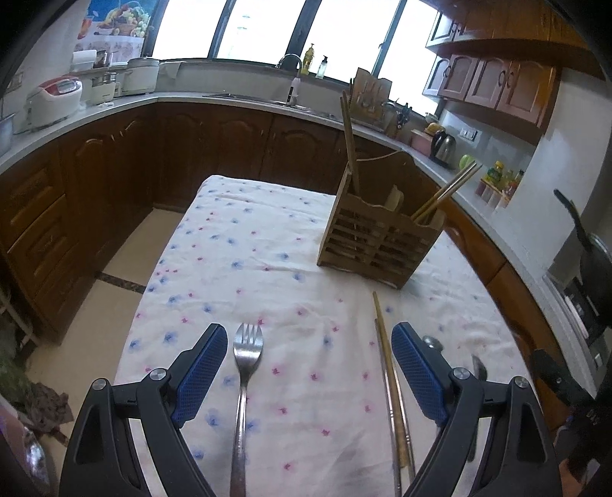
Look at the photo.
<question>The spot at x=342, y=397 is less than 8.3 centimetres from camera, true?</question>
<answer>no</answer>
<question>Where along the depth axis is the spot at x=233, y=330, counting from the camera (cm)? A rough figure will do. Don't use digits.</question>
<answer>twenty-three centimetres</answer>
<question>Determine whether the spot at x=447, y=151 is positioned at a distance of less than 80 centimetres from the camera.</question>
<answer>no</answer>
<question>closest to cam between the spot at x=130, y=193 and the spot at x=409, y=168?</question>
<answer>the spot at x=409, y=168</answer>
